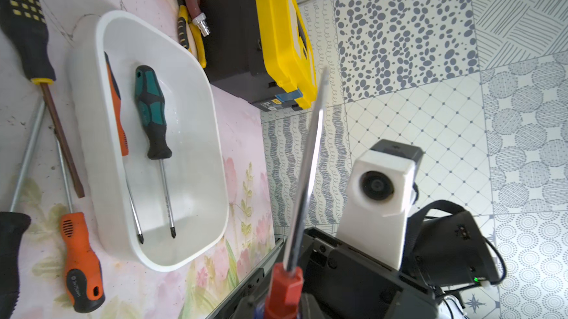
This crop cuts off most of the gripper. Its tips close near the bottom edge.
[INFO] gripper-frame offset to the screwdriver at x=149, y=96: 15.3 centimeters to the left, 6.0 centimeters up and 21.9 centimeters forward
